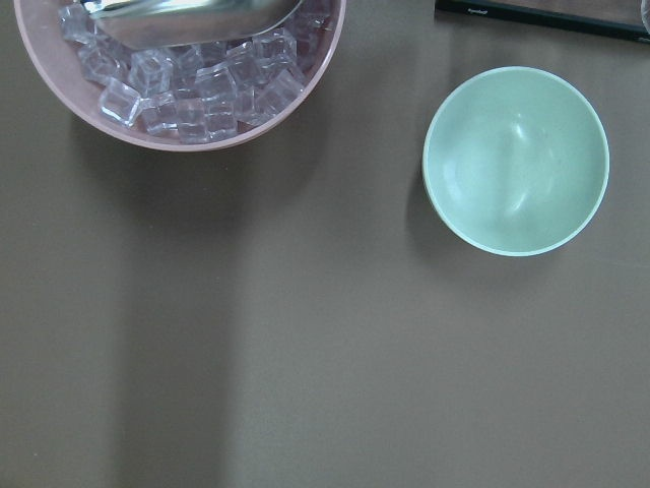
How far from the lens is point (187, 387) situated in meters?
0.38

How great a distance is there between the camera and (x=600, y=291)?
1.282ft

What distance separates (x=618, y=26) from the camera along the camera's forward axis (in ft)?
1.25

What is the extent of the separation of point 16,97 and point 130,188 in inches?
4.51

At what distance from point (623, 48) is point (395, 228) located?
244 mm

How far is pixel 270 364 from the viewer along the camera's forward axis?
1.242 feet

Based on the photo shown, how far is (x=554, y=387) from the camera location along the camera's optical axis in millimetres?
389

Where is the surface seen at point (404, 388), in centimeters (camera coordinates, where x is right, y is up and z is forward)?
(6.4, -11.9, 38.4)

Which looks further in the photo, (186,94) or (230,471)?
(230,471)

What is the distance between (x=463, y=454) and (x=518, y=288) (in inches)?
5.68

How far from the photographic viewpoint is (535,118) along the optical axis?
1.199 ft

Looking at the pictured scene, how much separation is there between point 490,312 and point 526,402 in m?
0.08

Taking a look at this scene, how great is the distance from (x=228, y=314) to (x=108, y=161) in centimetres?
15.4

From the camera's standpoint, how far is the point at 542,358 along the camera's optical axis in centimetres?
38.9

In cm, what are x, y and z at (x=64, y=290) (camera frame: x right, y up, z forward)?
(-20.7, -3.8, 37.1)

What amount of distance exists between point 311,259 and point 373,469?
0.18 metres

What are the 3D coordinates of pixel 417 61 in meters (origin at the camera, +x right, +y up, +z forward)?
(0.075, 0.148, 0.383)

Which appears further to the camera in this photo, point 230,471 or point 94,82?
point 230,471

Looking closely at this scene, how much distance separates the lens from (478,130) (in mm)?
376

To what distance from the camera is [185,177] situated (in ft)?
1.23

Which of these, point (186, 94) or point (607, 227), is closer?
point (186, 94)
